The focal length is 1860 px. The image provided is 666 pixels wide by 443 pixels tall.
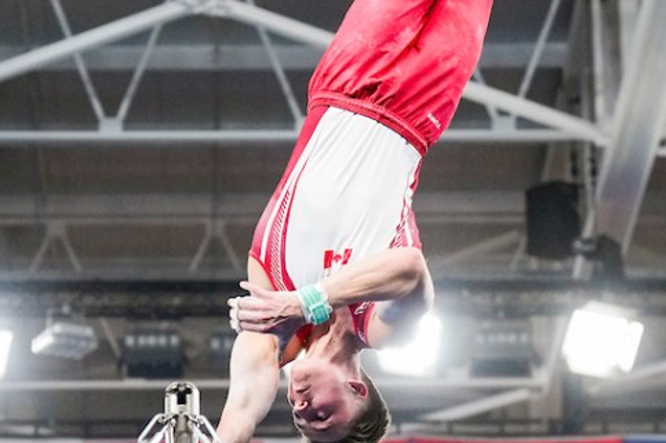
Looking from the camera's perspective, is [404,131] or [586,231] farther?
[586,231]

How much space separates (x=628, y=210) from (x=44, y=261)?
6350 millimetres

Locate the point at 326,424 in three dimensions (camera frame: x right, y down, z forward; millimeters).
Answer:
(-15, 427, 3930)

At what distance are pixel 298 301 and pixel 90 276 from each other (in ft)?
31.2

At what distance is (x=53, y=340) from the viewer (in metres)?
13.8

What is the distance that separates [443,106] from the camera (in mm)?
4538

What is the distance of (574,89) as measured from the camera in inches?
549

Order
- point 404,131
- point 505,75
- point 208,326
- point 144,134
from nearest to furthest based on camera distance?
point 404,131 → point 144,134 → point 505,75 → point 208,326

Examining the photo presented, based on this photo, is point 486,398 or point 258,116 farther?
point 486,398

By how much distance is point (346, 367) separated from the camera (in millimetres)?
3980

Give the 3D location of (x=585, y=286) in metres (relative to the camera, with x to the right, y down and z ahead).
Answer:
(1.74, 0.45, 12.88)

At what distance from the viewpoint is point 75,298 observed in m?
12.8

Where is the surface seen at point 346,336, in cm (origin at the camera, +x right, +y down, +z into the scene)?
(3, 25, 399)

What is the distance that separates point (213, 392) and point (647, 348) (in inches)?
173

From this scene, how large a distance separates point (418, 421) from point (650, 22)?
21.9 feet

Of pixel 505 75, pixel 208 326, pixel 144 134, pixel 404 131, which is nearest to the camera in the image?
pixel 404 131

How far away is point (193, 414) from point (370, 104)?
1.01 meters

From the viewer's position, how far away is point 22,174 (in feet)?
51.4

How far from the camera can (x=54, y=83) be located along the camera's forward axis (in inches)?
566

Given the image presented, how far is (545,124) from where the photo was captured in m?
11.8

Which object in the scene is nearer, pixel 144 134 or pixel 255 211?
pixel 144 134

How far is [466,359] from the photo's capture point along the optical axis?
45.5 feet

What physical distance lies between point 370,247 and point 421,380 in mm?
10919
